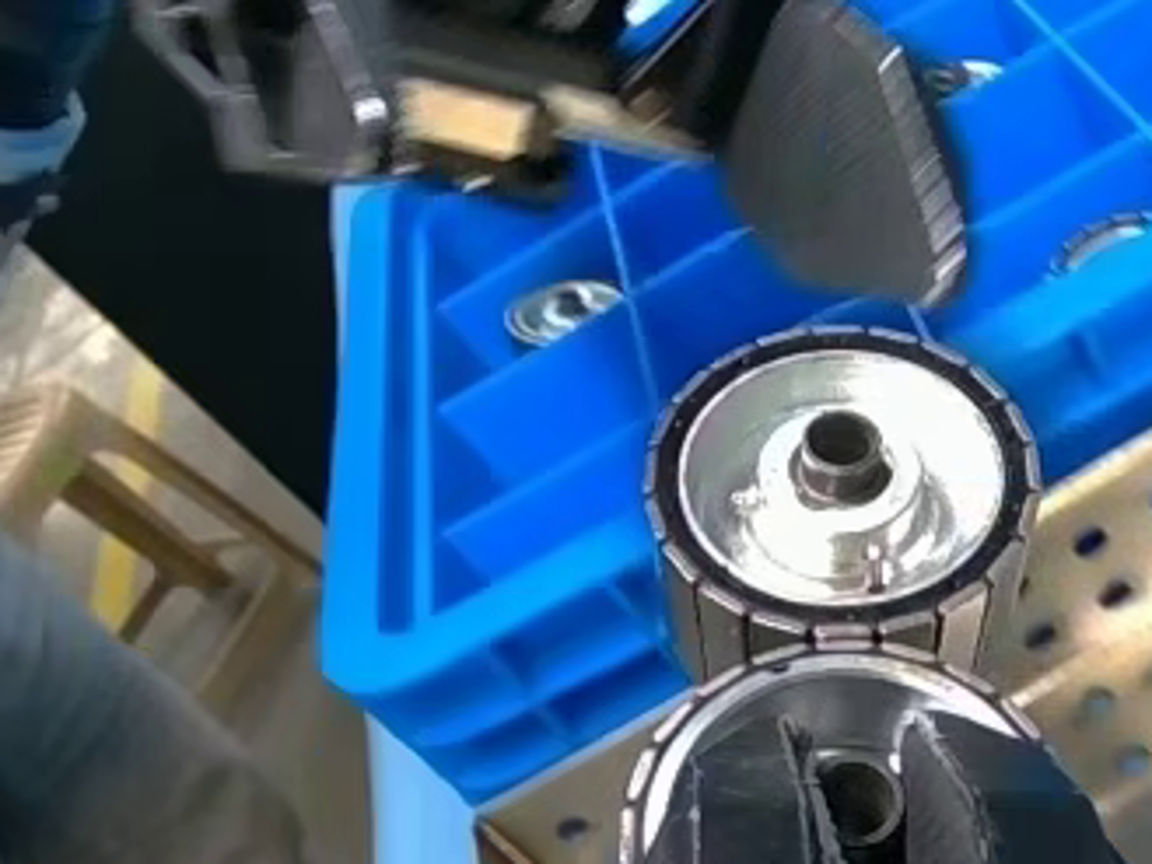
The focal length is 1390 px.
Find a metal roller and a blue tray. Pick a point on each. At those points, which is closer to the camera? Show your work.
Metal roller: at (842, 484), depth ≈ 11.2 cm
Blue tray: at (491, 599), depth ≈ 24.5 cm
Depths: 11.2 < 24.5
Closer to the camera: metal roller
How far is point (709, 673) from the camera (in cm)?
12.1
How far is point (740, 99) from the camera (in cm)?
18.5
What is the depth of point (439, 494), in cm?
31.0
